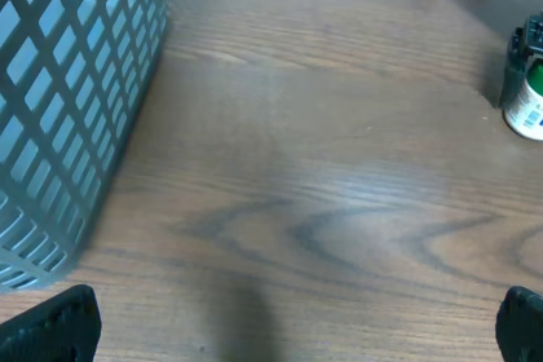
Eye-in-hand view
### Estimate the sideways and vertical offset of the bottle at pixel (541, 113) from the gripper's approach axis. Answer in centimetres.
right 26.3 centimetres, down 7.9 centimetres

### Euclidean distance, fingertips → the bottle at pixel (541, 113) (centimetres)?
44.8 centimetres

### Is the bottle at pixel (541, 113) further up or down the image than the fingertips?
up

